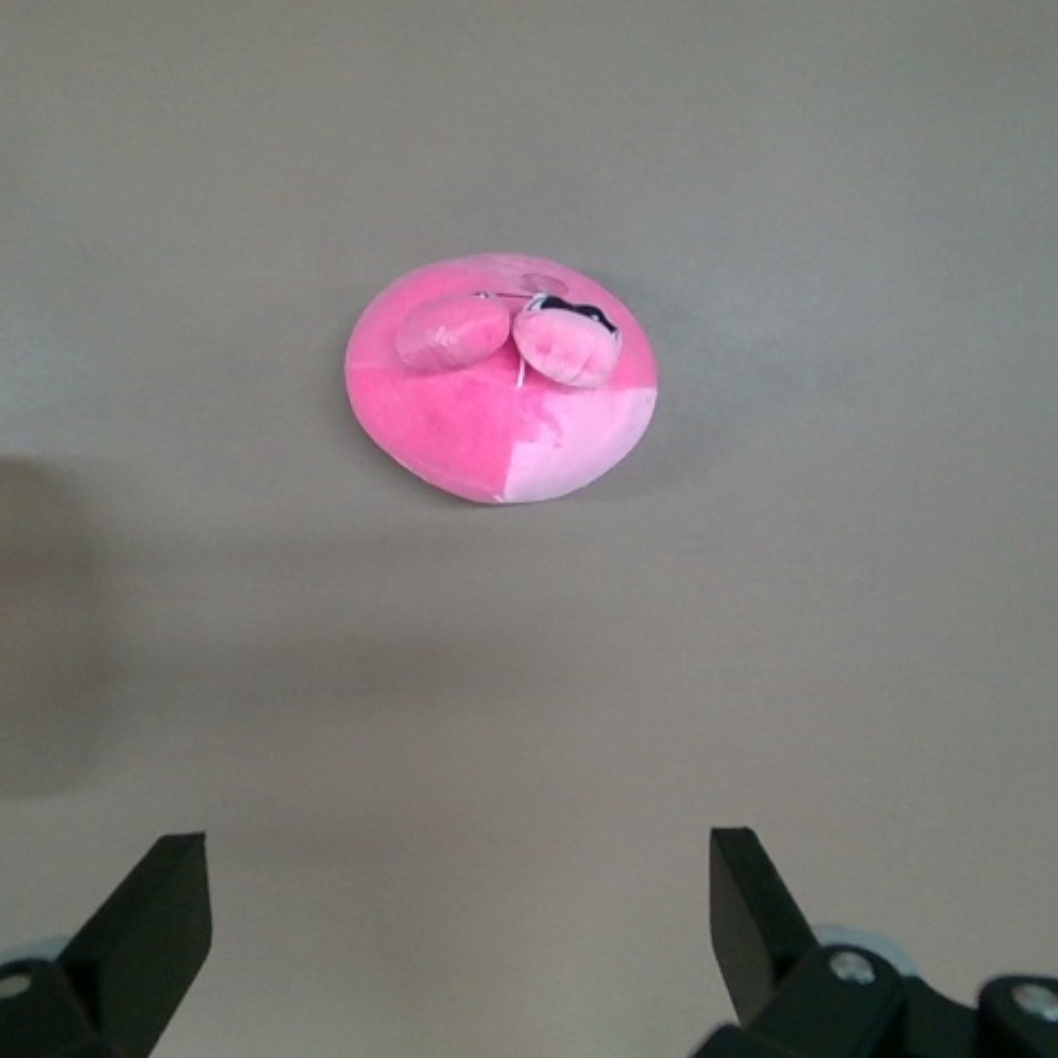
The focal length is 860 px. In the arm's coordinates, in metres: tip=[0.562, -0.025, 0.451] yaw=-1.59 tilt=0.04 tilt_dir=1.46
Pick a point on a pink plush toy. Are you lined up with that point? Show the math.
Pink plush toy: at (499, 373)
Where the gripper would land: (519, 544)
Offset right in the image ≈ -0.005 m
Offset up in the image ≈ 0.111 m
Image right, in the arm's axes = (cos(yaw), sin(yaw)) = (cos(-1.59), sin(-1.59)) = (-0.019, -1.000)
Image up, in the arm's axes = (-sin(yaw), cos(yaw)) = (1.000, -0.019)
Move = offset right * image right + offset up * image up = -0.005 * (-0.019, -1.000) + 0.111 * (1.000, -0.019) = (0.111, 0.003) m
Goal = tip + move = (0.562, -0.025) + (0.111, 0.003) = (0.673, -0.022) m
Distance to move = sqrt(0.111^2 + 0.003^2) = 0.111 m
Lined up (within 0.02 m)? 0.111 >= 0.02, so no
